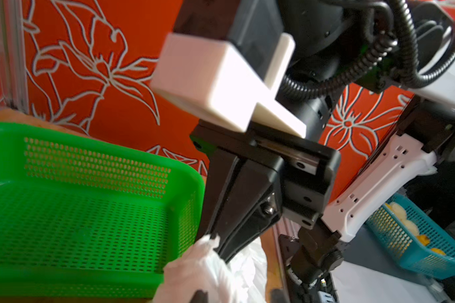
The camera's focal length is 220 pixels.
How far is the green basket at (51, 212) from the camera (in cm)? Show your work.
Real size ~ 25.5 cm
Edge pixels: (59, 295), (61, 132)
Size in the image = sqrt((61 - 59)**2 + (295 - 132)**2) = 163 px
Distance from the camera = focal length * real size / size in the image = 220 * 25.5 / 163 = 34.4 cm
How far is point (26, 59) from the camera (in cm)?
54.9
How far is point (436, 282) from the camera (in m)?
0.695
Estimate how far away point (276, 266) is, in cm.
49.5
